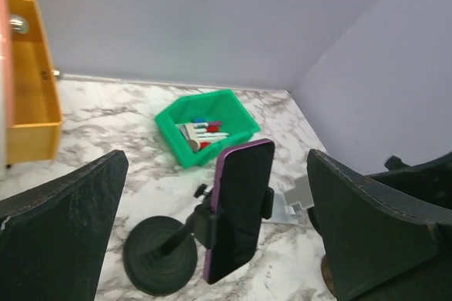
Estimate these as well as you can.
Tell me how much farther the gripper must advance to line up with the black phone stand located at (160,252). Measure in inches.
=> 2.0
side-to-side offset of the black phone stand from fingertips
Measure in inches.
=> left: 3.7
